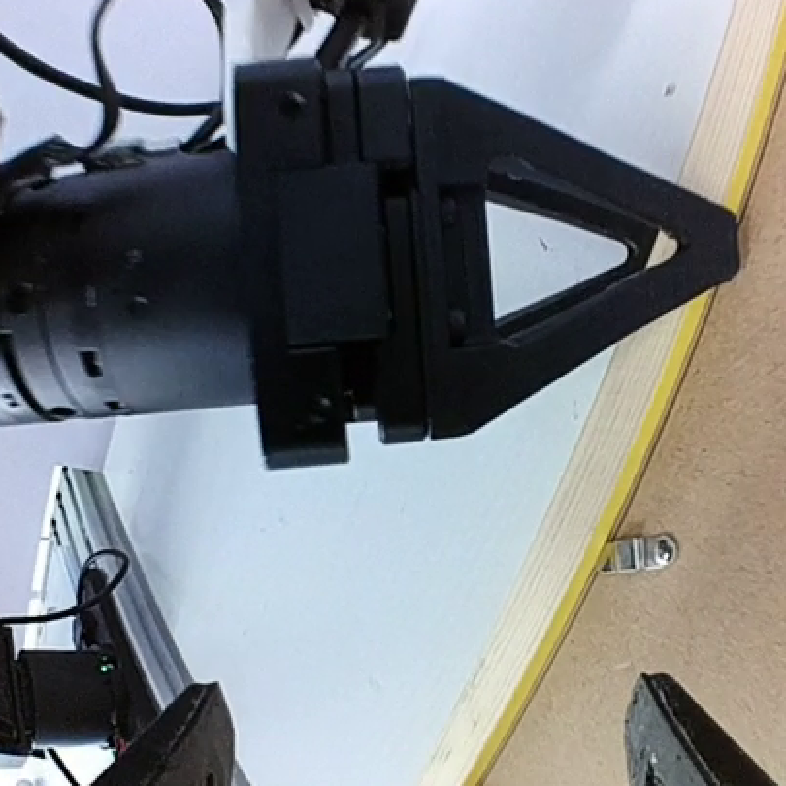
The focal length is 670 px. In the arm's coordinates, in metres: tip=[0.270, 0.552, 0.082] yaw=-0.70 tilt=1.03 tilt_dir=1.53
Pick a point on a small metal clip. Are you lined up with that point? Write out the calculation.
Small metal clip: pixel (643, 550)
Going straight down, the gripper lands at: (668, 649)
Error right in the picture ~ -0.006 m
Error up in the picture ~ 0.025 m
Picture right, in the arm's axes = (cos(yaw), sin(yaw)) = (cos(-0.70), sin(-0.70)) = (0.765, -0.644)
Picture up, in the arm's axes = (-sin(yaw), cos(yaw)) = (0.644, 0.765)
Move = error right * picture right + error up * picture up = -0.006 * (0.765, -0.644) + 0.025 * (0.644, 0.765) = (0.012, 0.023) m
Target = tip + move = (0.270, 0.552) + (0.012, 0.023) = (0.282, 0.575) m
Distance to move = sqrt(0.012**2 + 0.023**2) = 0.026 m
Lined up (within 0.02 m)? 0.026 >= 0.02, so no
